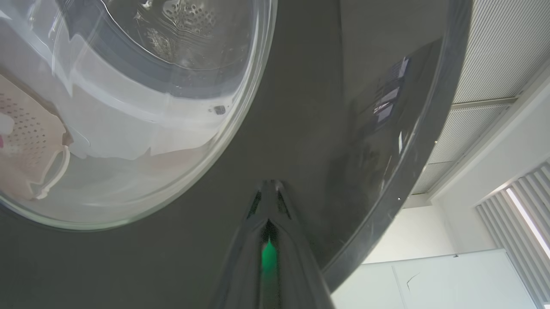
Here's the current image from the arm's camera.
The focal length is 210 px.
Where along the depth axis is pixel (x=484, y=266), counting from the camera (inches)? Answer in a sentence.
Pixel (x=484, y=266) appears at a camera distance of 46.0 inches.
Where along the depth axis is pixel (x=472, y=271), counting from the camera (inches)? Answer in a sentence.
Pixel (x=472, y=271) appears at a camera distance of 46.0 inches.
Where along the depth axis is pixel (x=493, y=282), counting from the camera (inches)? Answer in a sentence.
Pixel (x=493, y=282) appears at a camera distance of 44.1 inches.
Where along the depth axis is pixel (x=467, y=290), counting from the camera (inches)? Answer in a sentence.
Pixel (x=467, y=290) appears at a camera distance of 44.2 inches.
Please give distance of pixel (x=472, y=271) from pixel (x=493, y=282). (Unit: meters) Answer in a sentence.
Going straight from pixel (x=472, y=271) to pixel (x=493, y=282) covers 0.114 meters.
